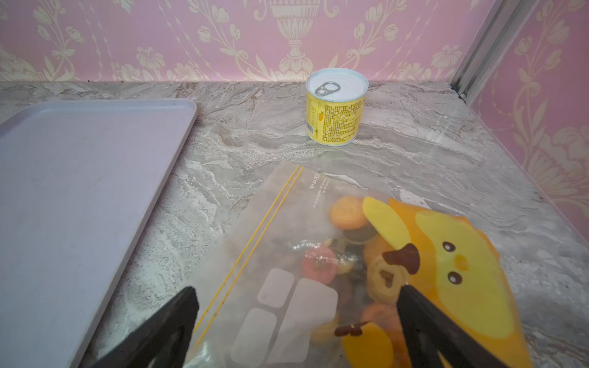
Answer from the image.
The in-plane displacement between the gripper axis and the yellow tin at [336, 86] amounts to 4.7 centimeters to the right and 7.2 centimeters up.
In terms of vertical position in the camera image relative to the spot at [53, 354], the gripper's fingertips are further up.
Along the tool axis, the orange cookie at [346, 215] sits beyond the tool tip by 9.4 centimeters.
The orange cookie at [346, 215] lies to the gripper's right.
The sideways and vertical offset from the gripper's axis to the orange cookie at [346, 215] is 4.6 centimeters to the right and 2.4 centimeters down.
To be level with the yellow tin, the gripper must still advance 20.4 centimeters.
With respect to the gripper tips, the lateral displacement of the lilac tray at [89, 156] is 26.4 centimeters to the left.
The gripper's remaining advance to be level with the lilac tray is 18.3 centimeters.
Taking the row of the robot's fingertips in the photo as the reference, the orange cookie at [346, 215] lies above it.
